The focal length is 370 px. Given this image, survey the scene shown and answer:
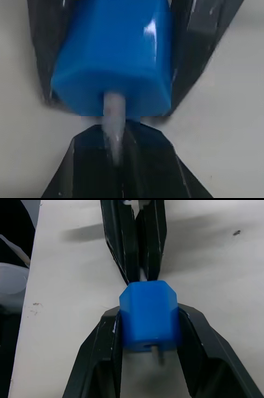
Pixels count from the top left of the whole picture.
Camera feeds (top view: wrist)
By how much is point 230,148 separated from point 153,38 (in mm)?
41

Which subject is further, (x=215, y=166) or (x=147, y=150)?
(x=215, y=166)

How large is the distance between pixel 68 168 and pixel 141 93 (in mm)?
28

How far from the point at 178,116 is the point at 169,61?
21mm

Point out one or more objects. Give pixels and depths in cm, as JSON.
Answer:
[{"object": "dark blue block", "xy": [114, 55], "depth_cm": 8.7}]

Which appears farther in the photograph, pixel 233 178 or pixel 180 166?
pixel 233 178

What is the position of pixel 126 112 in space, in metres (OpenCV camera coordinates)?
(-0.002, 0.003, 0.099)

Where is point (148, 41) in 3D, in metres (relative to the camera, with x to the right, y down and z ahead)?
(0.004, -0.014, 0.090)

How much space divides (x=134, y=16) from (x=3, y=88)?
41 mm

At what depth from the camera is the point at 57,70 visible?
0.091 m

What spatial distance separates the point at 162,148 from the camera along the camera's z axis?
81 millimetres

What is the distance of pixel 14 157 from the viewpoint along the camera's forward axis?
91 millimetres

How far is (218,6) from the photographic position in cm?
9.3

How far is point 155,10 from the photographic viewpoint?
95mm

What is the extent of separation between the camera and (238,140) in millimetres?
111

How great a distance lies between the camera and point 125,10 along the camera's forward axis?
9.3 cm

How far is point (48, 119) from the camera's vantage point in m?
0.099

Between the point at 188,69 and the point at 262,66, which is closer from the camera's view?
the point at 188,69
